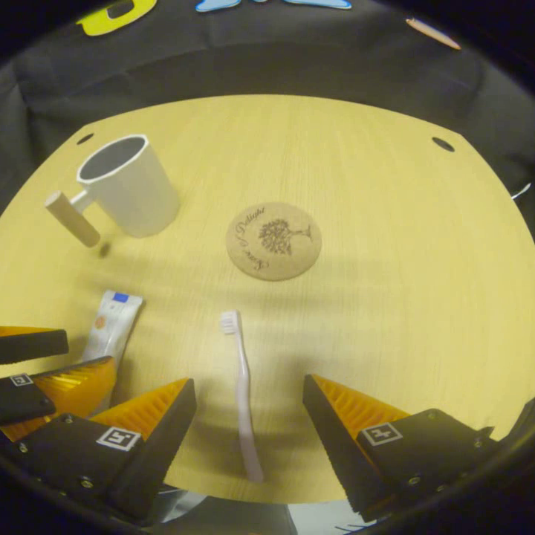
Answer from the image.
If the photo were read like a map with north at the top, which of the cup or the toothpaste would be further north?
the cup

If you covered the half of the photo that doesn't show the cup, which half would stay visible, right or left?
left

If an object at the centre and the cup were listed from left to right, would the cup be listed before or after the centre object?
before

